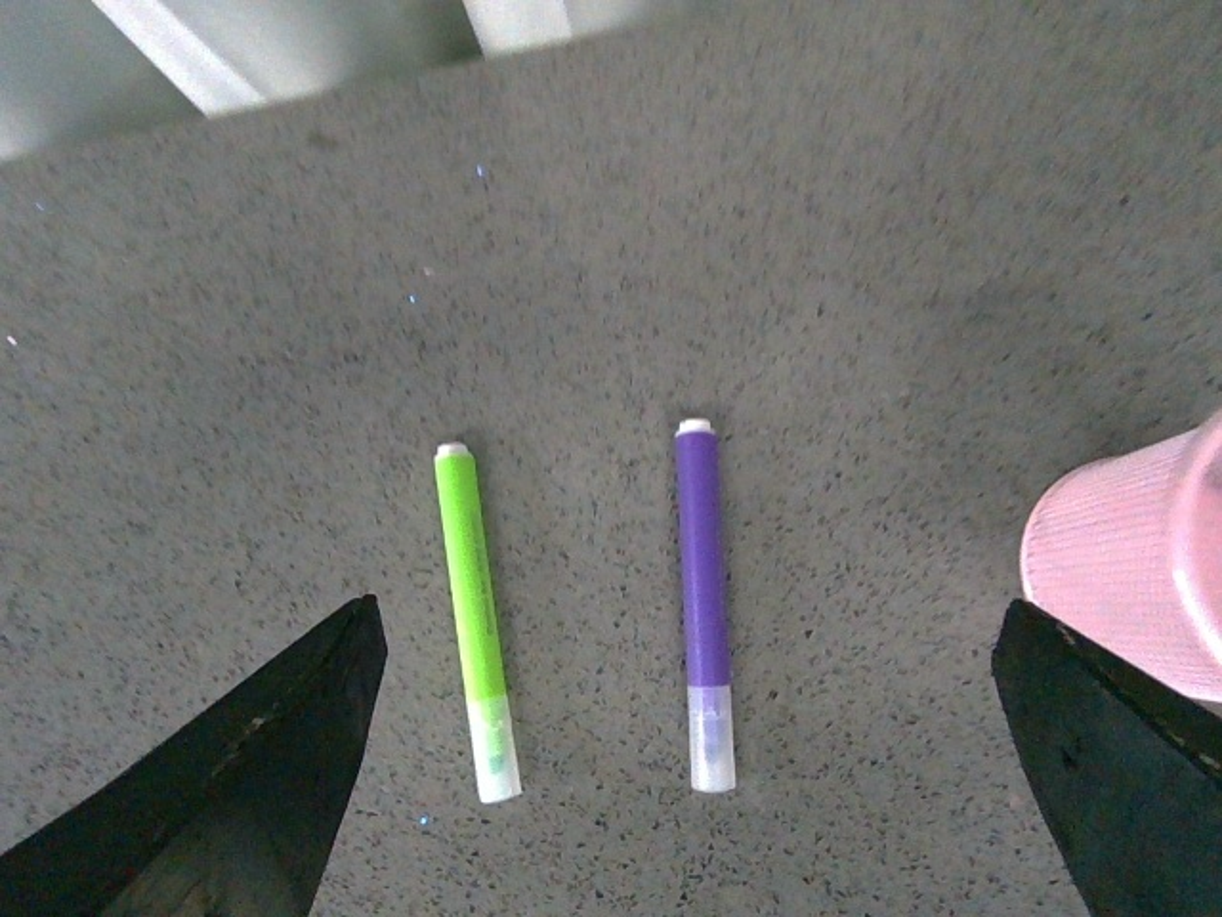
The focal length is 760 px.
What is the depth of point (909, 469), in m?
0.282
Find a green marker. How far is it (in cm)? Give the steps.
Position in the image: (499, 782)
Endpoints: (452, 443), (501, 799)
Apparent size = sqrt((501 - 452)^2 + (799 - 443)^2) = 359 px
True size: about 13.0 cm
Distance = focal length * true size / apparent size = 760 * 13.0 / 359 = 27.5 cm
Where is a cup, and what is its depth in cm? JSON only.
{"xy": [1121, 539], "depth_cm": 20.8}
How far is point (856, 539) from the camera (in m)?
0.278
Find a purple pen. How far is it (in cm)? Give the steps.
Position in the image: (711, 725)
Endpoints: (696, 419), (713, 791)
Apparent size = sqrt((713 - 696)^2 + (791 - 419)^2) = 372 px
True size: about 13.2 cm
Distance = focal length * true size / apparent size = 760 * 13.2 / 372 = 27.0 cm
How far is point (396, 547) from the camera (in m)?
0.296
